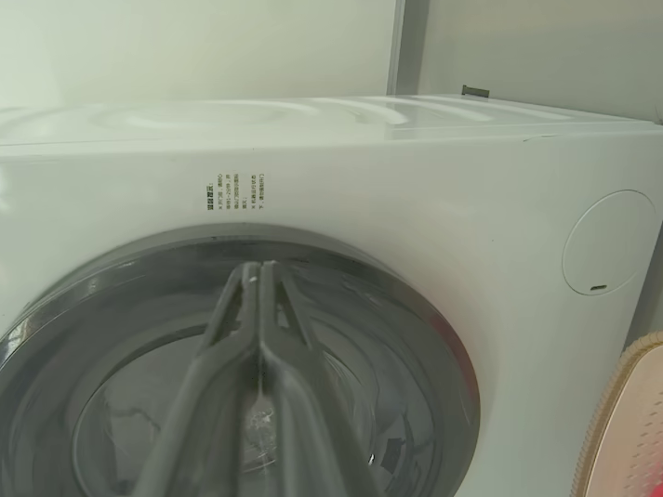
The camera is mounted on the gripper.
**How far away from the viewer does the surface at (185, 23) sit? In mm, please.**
Approx. 887 millimetres.

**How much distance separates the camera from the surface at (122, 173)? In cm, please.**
Approx. 36.0 centimetres.

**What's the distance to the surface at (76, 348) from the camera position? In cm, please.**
Approx. 36.4 centimetres.

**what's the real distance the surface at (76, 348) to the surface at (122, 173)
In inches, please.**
Approx. 6.1 inches.

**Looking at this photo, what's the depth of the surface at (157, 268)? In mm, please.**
Approx. 348 millimetres.

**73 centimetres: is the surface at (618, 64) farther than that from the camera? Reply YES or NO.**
NO.

